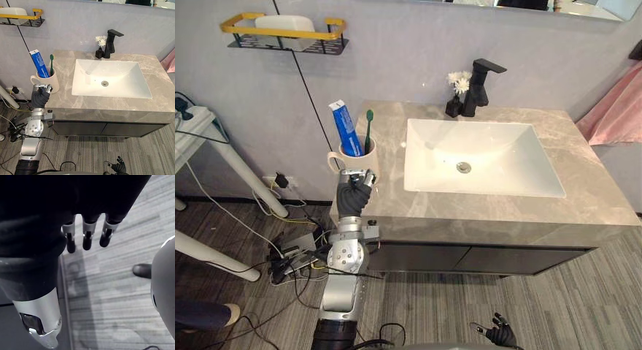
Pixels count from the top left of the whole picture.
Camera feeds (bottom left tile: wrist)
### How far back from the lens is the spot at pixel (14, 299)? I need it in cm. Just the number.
6.3

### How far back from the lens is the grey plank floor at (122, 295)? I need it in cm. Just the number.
58.5

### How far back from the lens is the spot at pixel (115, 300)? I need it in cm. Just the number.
59.6

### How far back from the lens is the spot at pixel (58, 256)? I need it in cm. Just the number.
6.4

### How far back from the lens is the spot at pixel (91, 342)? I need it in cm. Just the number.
60.8

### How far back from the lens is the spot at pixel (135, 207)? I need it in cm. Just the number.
64.3

